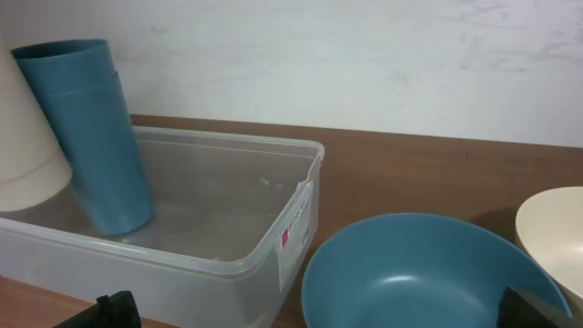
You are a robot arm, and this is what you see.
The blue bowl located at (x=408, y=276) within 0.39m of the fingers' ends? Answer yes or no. Yes
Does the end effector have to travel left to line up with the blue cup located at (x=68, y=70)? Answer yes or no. Yes
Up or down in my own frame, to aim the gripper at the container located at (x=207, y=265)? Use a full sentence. In the tool frame, pointing straight at the container located at (x=207, y=265) requires the gripper to move down.
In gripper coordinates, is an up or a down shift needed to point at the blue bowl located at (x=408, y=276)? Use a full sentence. For pointing at the blue bowl located at (x=408, y=276), the required vertical shift in gripper coordinates is down.
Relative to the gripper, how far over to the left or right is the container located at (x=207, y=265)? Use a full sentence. The left/right displacement of the container located at (x=207, y=265) relative to the tool tip is 6.6cm to the left.
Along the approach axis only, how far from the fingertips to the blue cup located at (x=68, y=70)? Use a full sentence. Only counting the approach direction, the blue cup located at (x=68, y=70) is forward of the fingertip plane by 24.1cm.
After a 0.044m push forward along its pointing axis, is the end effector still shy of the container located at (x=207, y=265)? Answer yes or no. Yes
